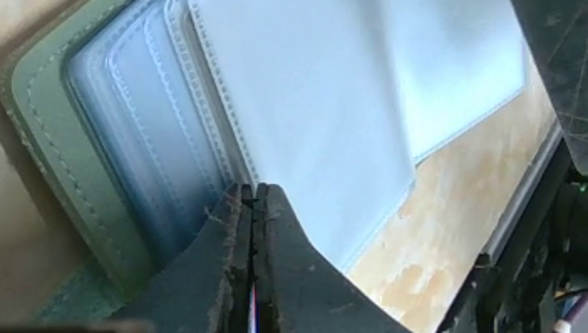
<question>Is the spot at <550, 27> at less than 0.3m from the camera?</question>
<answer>yep</answer>
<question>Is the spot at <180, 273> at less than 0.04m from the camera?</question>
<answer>nope</answer>
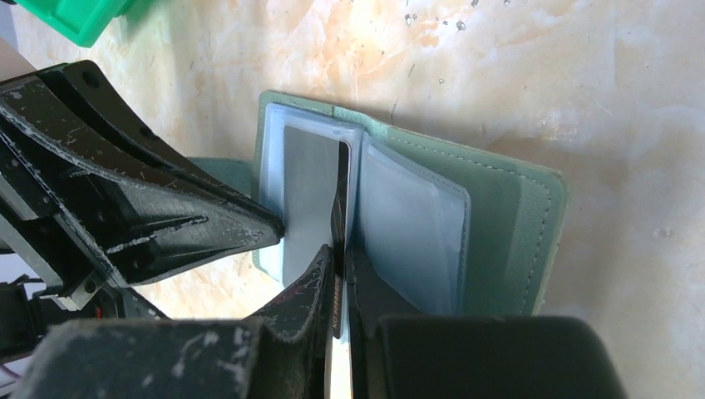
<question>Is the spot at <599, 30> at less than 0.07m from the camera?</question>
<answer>nope</answer>
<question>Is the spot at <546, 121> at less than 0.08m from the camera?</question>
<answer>nope</answer>
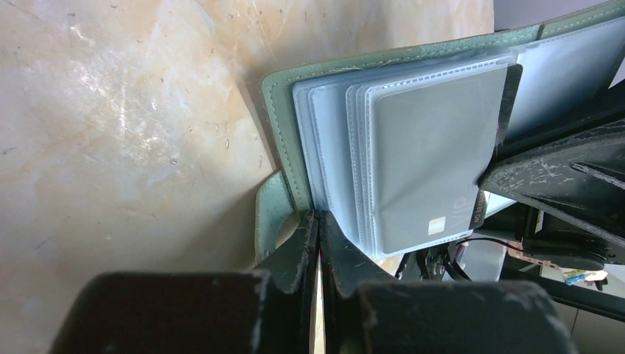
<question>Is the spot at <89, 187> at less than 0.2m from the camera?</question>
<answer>yep</answer>
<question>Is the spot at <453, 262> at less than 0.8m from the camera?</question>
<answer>yep</answer>
